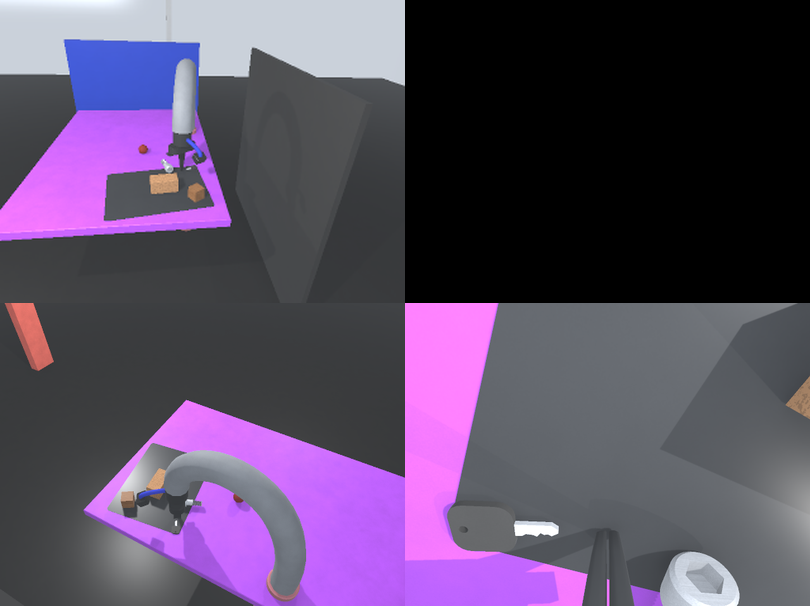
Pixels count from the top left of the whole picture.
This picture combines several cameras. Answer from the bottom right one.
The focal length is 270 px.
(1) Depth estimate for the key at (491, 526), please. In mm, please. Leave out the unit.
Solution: 118
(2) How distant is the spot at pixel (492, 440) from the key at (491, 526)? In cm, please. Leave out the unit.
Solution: 4.0
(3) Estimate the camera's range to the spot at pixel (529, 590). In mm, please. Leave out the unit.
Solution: 147
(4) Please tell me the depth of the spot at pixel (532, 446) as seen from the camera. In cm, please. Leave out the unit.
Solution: 10.3
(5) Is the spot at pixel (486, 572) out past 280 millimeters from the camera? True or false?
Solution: False.
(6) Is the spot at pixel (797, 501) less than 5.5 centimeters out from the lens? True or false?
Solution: False.
